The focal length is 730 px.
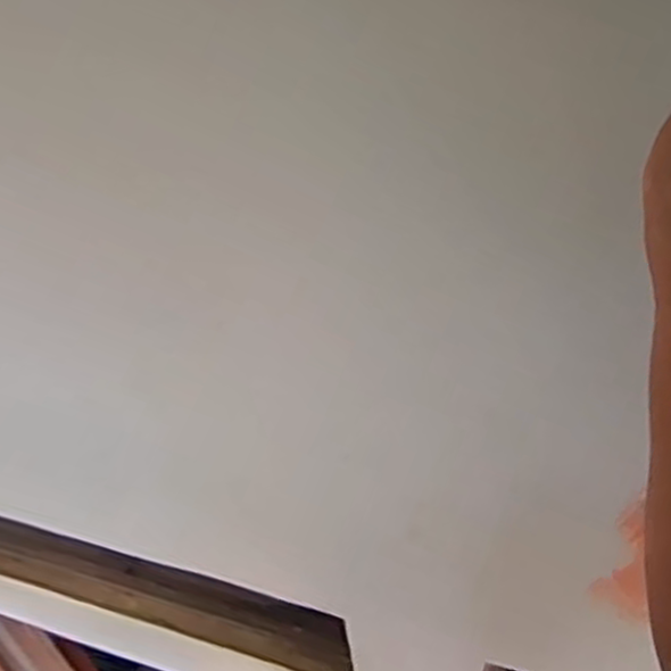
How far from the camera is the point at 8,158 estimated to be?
0.855 m

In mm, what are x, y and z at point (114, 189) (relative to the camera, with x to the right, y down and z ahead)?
(-244, -175, 887)

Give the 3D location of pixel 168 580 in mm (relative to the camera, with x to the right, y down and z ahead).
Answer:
(-172, 263, 915)

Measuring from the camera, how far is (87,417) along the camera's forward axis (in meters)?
0.941

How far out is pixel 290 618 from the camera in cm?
84.9

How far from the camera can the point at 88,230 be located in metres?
0.900

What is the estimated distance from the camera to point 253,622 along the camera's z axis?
0.879 metres

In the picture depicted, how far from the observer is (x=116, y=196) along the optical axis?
2.921 ft

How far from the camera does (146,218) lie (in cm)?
92.0

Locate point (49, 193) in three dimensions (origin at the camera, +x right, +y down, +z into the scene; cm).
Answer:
(-30.3, -16.4, 86.4)

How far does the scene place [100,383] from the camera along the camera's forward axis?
936mm

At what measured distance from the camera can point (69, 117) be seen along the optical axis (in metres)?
0.825
